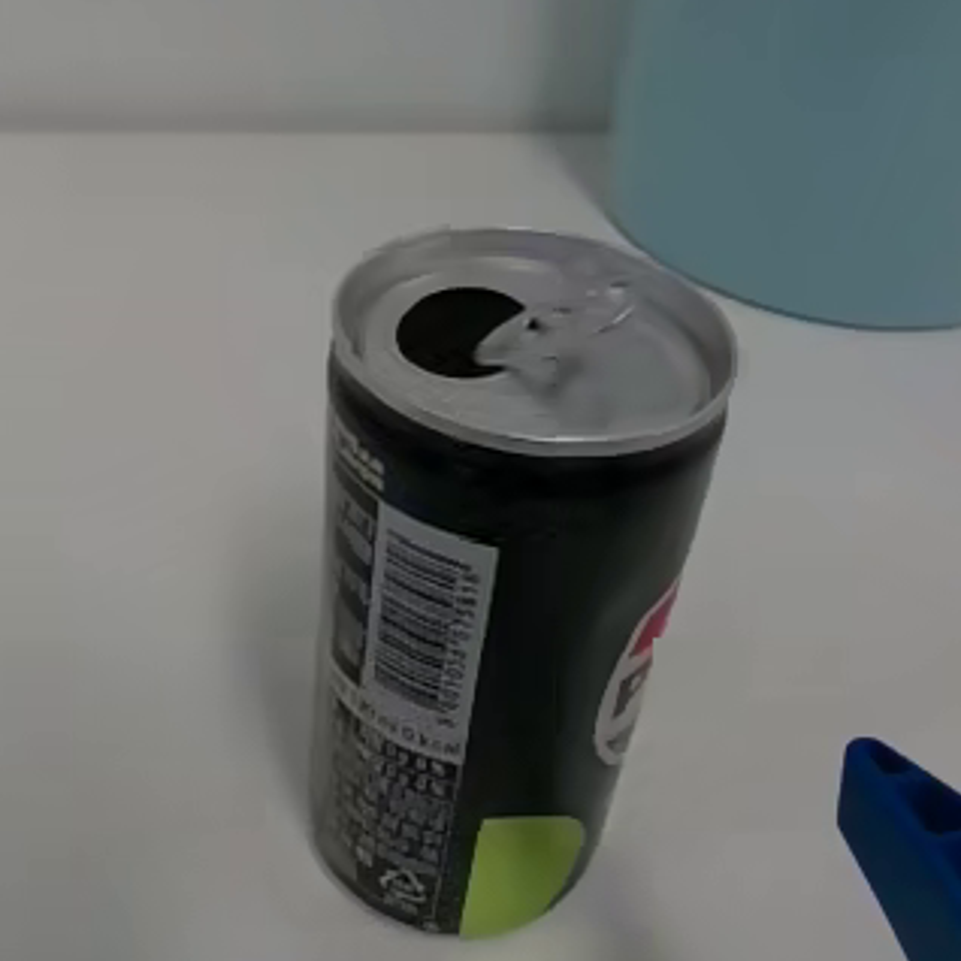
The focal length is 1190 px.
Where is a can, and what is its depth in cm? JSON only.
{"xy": [500, 593], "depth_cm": 14.6}
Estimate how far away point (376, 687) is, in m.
0.165
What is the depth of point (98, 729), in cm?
22.2
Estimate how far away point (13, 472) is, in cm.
28.4
